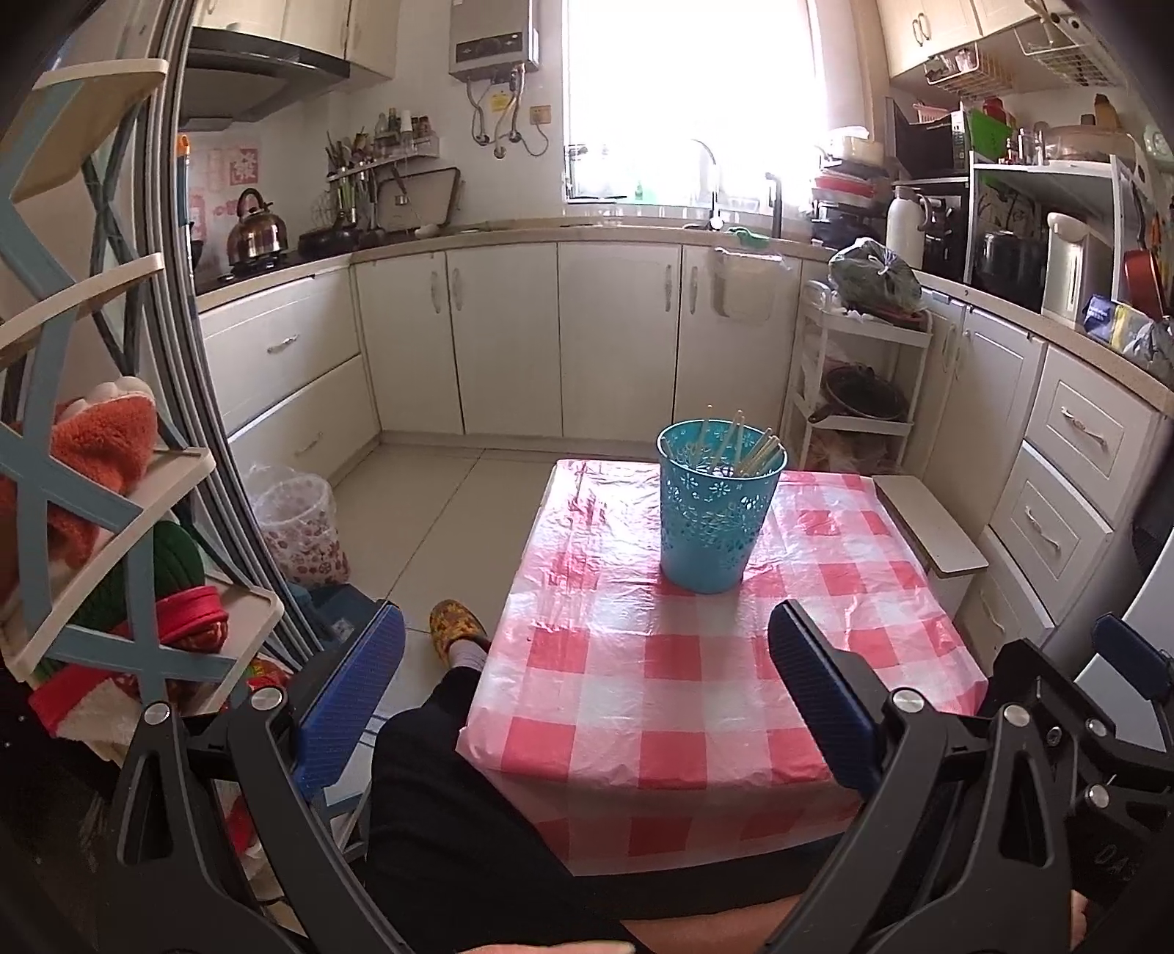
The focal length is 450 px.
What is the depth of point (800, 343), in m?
1.209
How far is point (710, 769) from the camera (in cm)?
29.7
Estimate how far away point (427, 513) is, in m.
1.339
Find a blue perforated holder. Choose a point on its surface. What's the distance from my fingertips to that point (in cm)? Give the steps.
Where the fingertips would meet: at (582, 594), depth ~ 13.1 cm
Blue perforated holder: at (717, 505), depth ~ 40.9 cm
Ahead = object depth - fingertip depth = 40.9 - 13.1 = 27.8 cm
Right of the fingertips ~ 12.6 cm
Down from the fingertips ~ -0.8 cm
Total distance = sqrt(ahead**2 + right**2 + down**2) = sqrt(27.8**2 + 12.6**2 + (-0.8)**2) = 30.5 cm
